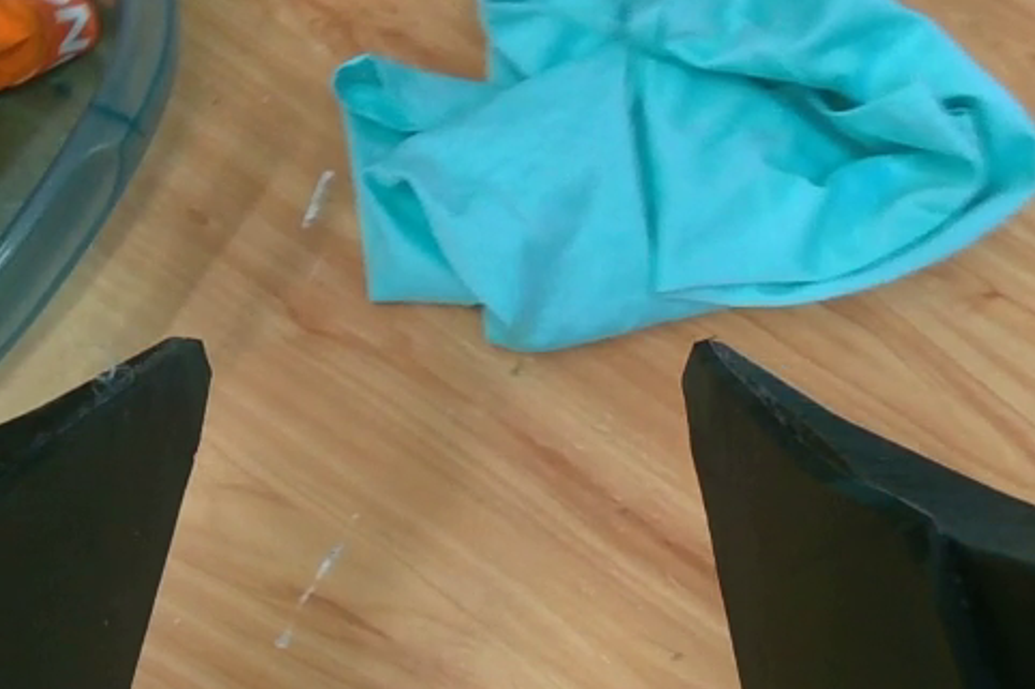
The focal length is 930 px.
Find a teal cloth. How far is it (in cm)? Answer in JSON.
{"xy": [733, 142], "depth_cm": 37.3}
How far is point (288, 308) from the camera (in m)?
0.370
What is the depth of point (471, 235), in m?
0.346
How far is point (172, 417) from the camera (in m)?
0.133
